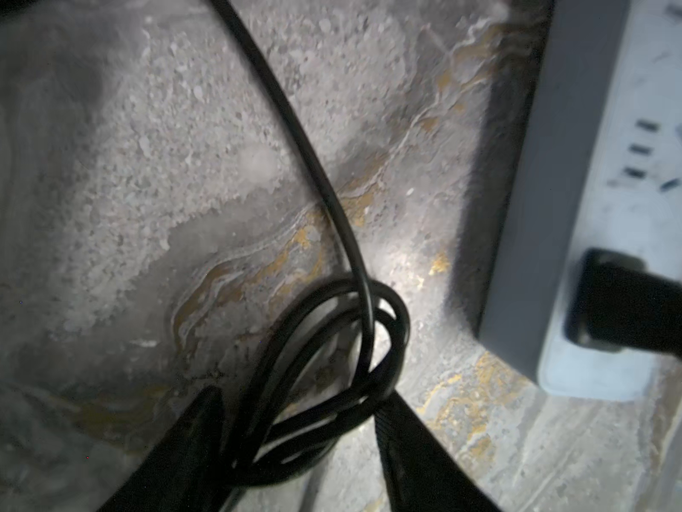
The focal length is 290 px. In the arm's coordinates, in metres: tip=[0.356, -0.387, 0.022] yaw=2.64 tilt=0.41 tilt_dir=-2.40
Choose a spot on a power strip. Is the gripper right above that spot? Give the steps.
Power strip: at (618, 166)
Spot straight below the gripper: (298, 391)
Offset right in the picture ~ 0.089 m
Offset up in the picture ~ 0.071 m
Picture right, in the arm's axes = (cos(yaw), sin(yaw)) = (cos(2.64), sin(2.64)) = (-0.877, 0.481)
Picture up, in the arm's axes = (-sin(yaw), cos(yaw)) = (-0.481, -0.877)
Move = offset right * picture right + offset up * picture up = 0.089 * (-0.877, 0.481) + 0.071 * (-0.481, -0.877) = (-0.112, -0.019) m
Goal = tip + move = (0.356, -0.387) + (-0.112, -0.019) = (0.244, -0.406) m
Distance to move = sqrt((-0.112)**2 + (-0.019)**2) = 0.114 m
Lined up (within 0.02 m)? 0.114 >= 0.02, so no
